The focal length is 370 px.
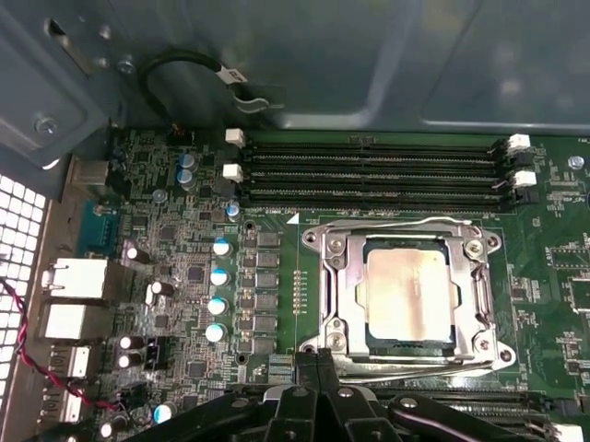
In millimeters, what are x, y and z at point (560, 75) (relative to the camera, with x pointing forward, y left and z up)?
(159, -118, 66)

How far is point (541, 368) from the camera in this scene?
6.78 inches

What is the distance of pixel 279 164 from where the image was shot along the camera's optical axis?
198 millimetres

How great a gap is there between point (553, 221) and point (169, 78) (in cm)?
20.7

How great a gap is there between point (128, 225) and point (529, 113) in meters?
0.218

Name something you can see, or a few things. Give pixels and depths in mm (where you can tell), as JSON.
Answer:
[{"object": "thin wire lever", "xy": [438, 218]}, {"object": "silver cpu cover", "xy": [340, 277], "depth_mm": 179}]

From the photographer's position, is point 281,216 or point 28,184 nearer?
point 28,184

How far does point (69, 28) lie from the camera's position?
126 mm

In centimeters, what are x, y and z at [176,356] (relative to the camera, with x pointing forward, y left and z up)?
(17.5, 5.6, -6.4)

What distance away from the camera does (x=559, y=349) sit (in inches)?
6.87

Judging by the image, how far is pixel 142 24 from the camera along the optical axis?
139mm

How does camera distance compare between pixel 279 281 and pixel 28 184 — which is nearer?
pixel 28 184

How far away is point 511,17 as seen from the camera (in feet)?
0.429

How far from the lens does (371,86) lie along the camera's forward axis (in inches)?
6.83

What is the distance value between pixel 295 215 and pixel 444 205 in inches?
3.10

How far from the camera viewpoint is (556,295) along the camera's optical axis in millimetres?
181

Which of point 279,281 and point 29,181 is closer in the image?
point 29,181

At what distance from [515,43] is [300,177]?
0.110m
